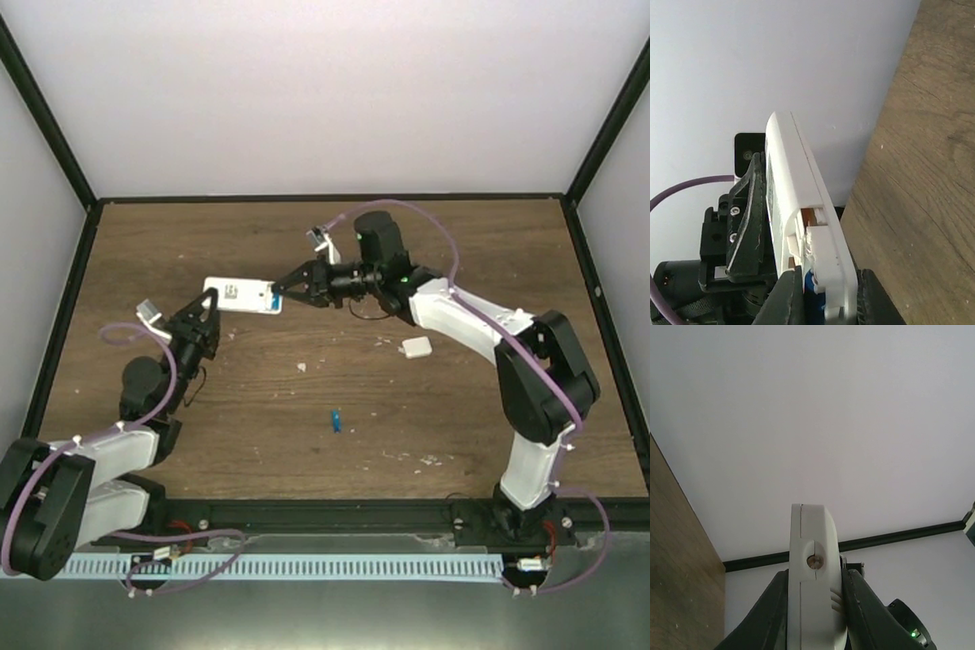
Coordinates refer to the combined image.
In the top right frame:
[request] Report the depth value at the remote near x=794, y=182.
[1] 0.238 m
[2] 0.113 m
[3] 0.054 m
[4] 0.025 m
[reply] 2
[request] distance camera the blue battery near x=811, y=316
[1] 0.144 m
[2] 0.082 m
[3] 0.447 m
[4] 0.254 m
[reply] 2
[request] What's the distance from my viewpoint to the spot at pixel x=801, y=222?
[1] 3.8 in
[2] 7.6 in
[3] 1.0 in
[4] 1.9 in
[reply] 1
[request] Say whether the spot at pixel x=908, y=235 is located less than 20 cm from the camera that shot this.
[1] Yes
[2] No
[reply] 2
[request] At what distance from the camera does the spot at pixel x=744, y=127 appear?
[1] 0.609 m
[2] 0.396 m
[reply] 1
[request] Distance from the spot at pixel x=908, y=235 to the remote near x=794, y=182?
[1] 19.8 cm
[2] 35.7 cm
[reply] 2
